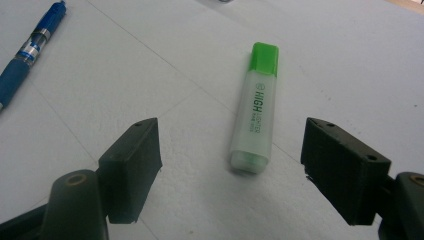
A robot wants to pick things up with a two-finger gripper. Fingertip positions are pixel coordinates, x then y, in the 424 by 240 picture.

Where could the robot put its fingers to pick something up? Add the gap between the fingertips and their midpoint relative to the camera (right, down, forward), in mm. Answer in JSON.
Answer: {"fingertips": [[227, 94], [285, 108]], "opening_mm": 47, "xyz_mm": [35, -14, 170]}

